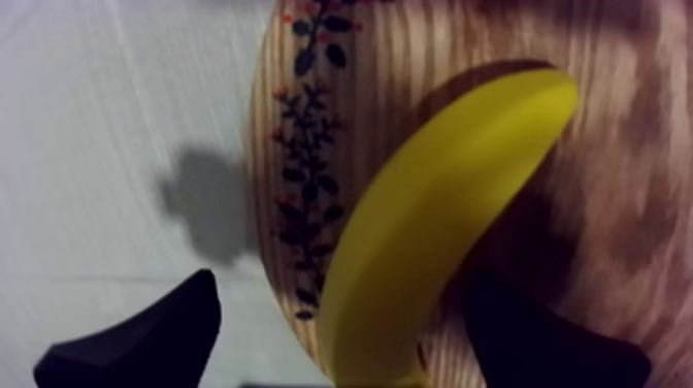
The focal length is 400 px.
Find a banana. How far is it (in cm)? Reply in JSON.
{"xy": [443, 188], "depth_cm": 9.4}
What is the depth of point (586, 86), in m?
0.10
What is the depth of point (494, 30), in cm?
10.3
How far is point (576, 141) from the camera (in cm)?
11.2
